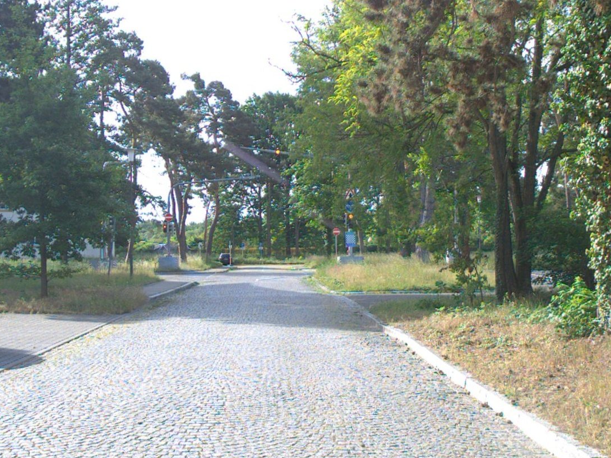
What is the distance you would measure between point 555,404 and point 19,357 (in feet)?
30.8

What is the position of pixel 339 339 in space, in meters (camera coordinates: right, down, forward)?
(0.59, 1.83, 15.83)

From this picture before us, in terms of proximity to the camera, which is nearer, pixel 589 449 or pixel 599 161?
pixel 589 449

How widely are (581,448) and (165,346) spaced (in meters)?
9.28

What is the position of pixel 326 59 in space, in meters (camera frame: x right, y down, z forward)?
(0.55, -4.29, 24.35)

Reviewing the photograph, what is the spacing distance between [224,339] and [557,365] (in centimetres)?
714

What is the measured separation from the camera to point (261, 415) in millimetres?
8547

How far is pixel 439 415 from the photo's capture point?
28.6 feet

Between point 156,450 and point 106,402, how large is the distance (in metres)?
2.58

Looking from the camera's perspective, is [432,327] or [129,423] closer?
[129,423]

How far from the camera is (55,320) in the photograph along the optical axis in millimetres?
22167

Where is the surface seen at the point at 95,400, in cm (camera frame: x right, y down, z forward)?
(-225, 175, 966)

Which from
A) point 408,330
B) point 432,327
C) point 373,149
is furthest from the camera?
point 373,149

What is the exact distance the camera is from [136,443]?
7351mm

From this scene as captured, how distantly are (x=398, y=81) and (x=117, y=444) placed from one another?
321 inches

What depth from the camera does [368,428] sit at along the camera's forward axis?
801cm

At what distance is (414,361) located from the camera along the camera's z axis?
43.5ft

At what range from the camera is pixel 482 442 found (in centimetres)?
770

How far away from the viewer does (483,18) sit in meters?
8.22

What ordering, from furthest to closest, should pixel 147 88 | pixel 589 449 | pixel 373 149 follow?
pixel 147 88 > pixel 373 149 > pixel 589 449

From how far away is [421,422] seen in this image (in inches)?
327

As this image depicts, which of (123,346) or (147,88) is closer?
(123,346)

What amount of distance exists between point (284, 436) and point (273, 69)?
47.2 ft
